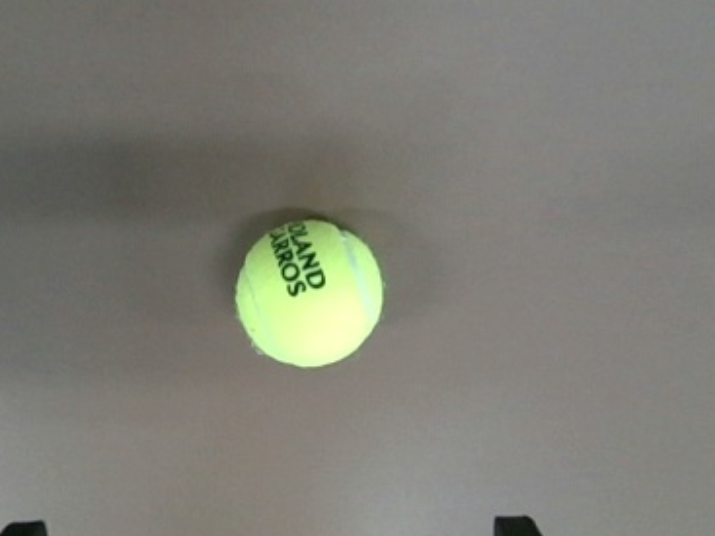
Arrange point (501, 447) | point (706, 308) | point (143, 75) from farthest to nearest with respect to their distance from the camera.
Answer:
point (501, 447) → point (706, 308) → point (143, 75)

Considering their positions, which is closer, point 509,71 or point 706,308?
point 509,71

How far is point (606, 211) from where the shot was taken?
371 millimetres

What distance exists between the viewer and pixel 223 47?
322mm

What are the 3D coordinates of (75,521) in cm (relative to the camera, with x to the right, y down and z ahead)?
(-17.5, 15.7, 45.9)

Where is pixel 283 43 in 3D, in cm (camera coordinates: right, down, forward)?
(-3.2, -9.7, 32.3)

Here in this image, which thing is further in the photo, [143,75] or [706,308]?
[706,308]

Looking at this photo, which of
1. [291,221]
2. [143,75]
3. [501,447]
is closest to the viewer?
[143,75]

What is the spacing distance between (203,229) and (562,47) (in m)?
0.185

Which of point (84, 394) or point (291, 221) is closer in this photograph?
point (291, 221)

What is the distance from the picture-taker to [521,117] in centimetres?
34.5

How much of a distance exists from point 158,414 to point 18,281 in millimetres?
107

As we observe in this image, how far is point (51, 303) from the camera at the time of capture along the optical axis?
383 mm

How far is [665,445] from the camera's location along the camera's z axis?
0.449 metres

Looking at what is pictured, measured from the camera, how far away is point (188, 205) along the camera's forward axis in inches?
14.15

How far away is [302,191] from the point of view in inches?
14.12

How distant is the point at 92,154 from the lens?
0.344 metres

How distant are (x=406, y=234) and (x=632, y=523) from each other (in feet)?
0.828

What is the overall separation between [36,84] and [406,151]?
16.9 cm

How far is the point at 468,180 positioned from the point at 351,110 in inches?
2.59

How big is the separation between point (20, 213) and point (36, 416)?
128 millimetres

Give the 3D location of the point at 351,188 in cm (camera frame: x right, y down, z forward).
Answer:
(-0.3, -3.8, 35.9)

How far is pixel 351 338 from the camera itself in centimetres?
33.2
